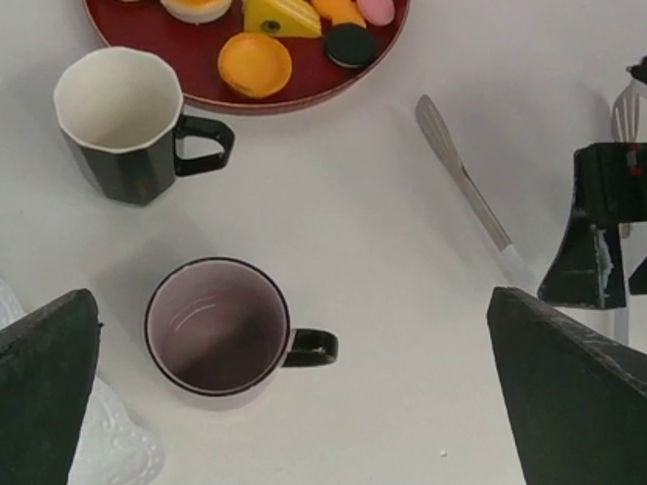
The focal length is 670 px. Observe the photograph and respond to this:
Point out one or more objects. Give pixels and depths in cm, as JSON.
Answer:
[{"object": "mauve mug", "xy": [217, 327], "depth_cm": 48.2}]

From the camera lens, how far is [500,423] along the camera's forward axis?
1.640 feet

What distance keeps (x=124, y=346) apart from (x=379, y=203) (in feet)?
0.759

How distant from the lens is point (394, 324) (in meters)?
0.518

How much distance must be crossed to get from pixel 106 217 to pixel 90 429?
162 millimetres

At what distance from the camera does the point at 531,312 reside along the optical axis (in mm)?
127

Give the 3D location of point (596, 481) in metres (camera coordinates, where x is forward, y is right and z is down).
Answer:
(0.099, 0.040, 0.035)

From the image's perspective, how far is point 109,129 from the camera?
471 millimetres

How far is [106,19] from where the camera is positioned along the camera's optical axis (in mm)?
584

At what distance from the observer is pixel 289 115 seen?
0.579 metres

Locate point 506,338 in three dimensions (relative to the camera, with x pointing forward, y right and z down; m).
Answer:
(0.140, 0.038, 0.020)

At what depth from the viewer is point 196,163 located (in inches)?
19.56

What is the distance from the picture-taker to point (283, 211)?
543 millimetres

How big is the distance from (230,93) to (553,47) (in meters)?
0.319

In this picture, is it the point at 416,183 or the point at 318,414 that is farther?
the point at 416,183

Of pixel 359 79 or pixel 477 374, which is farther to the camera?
pixel 359 79

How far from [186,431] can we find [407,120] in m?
0.322

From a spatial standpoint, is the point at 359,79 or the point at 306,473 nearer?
the point at 306,473
